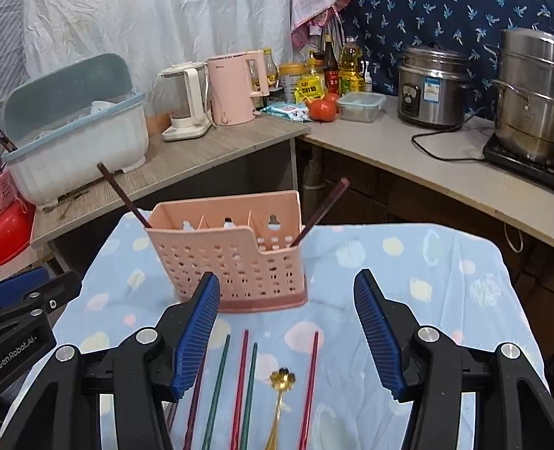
> When you look at this picture and think about how far things are from the camera, which would you say is nearer, point (474, 385) or point (242, 324)?
point (474, 385)
> When you look at this picture and think about how far things are from the camera, which would you say is nearer, point (101, 64) or point (118, 101)?
point (101, 64)
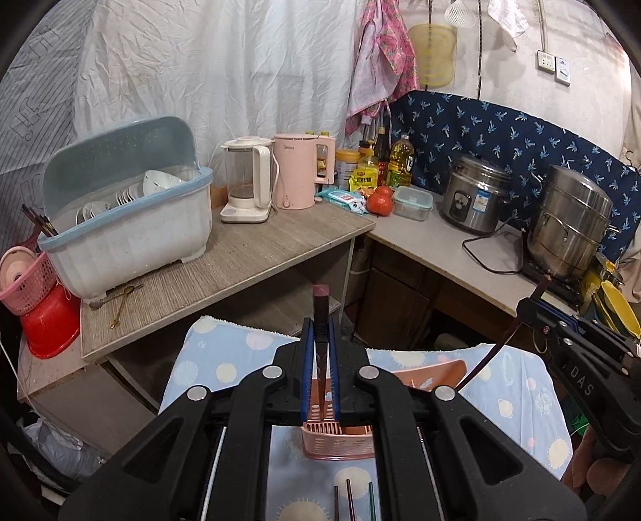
> When you look at this picture and think about how far things are from the camera, which would you say is nearer, point (178, 377) or point (287, 339)?
point (178, 377)
> When you look at this picture and think about how far things are from the camera, which would you say is nearer, point (476, 167) or point (192, 68)?
point (192, 68)
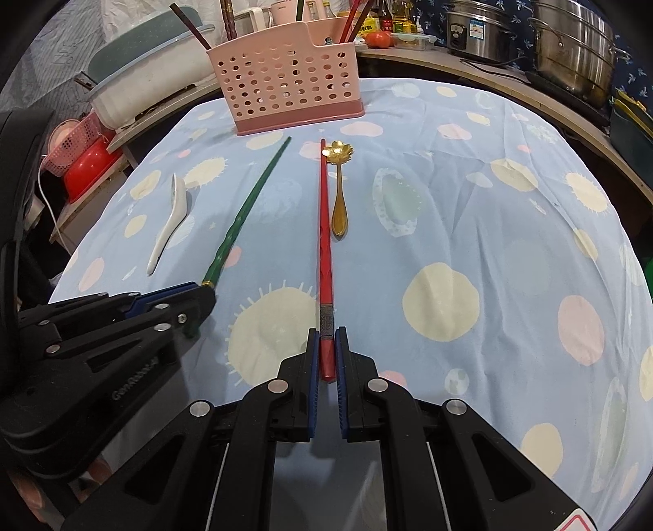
> When you look at this picture and think about how far things are from the camera, which would you say is nearer, point (382, 403) or point (306, 66)?
point (382, 403)
> When you look at this picture and think about how far things are from the camera, which would you say is nearer, point (454, 74) or point (488, 310)?
point (488, 310)
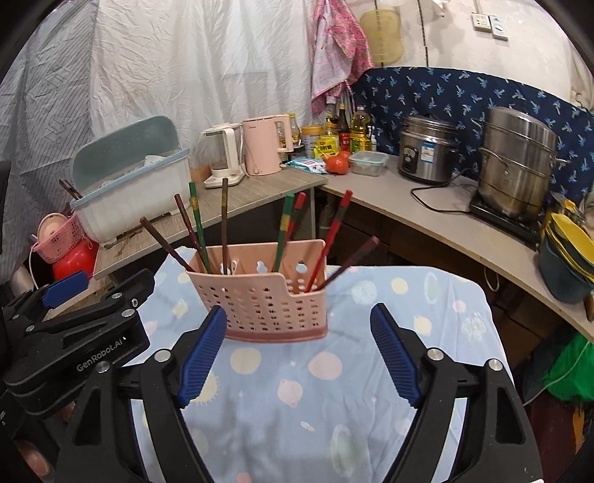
> When you look at this picture and think about how far things are from the camera, which would you say is nearer, point (167, 203) or point (401, 68)?
point (167, 203)
> When you look at this picture and think about how far things are from the camera, which would you say is nearer, point (120, 155) or point (360, 441)?
point (360, 441)
